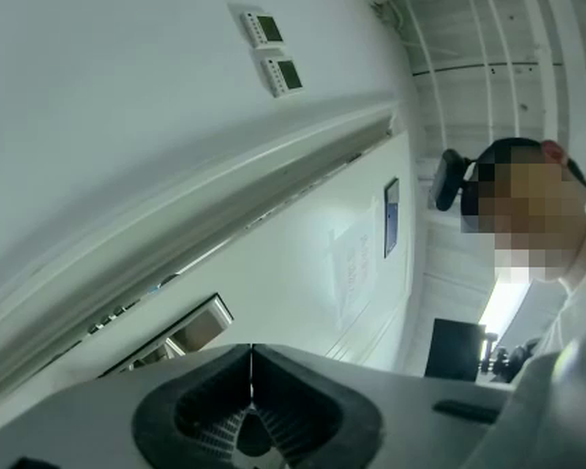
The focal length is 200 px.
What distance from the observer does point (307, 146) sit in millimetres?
477

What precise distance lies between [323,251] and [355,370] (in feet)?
1.61

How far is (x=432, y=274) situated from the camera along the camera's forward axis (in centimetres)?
164.5

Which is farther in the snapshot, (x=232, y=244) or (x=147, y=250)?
(x=232, y=244)

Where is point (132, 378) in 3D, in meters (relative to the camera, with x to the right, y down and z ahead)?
(-0.059, 0.056, 0.053)

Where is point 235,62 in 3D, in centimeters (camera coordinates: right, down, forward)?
(-9.8, -33.9, 32.1)

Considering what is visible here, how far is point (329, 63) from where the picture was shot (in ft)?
1.67

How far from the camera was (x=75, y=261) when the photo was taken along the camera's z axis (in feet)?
0.61

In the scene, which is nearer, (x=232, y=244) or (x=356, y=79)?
(x=232, y=244)

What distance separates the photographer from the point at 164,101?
249 mm

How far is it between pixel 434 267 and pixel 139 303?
6.508 ft

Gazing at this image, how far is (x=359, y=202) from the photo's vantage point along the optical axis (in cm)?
65.7

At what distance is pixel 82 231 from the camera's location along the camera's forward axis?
19.5 centimetres

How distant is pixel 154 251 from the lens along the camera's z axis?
0.27 meters

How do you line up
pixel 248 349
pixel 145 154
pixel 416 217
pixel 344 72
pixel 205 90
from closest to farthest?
1. pixel 248 349
2. pixel 145 154
3. pixel 205 90
4. pixel 344 72
5. pixel 416 217

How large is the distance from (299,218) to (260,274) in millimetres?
155

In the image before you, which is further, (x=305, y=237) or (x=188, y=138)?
(x=305, y=237)

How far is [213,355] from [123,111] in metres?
0.34

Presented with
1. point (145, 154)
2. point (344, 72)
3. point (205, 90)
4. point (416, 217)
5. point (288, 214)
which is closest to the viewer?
point (145, 154)

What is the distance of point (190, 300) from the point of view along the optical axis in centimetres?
30.8

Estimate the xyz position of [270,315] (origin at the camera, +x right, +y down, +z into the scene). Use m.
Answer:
(-0.049, 0.191, 0.460)

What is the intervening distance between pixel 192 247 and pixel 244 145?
0.699ft

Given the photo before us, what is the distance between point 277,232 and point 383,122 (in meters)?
0.70
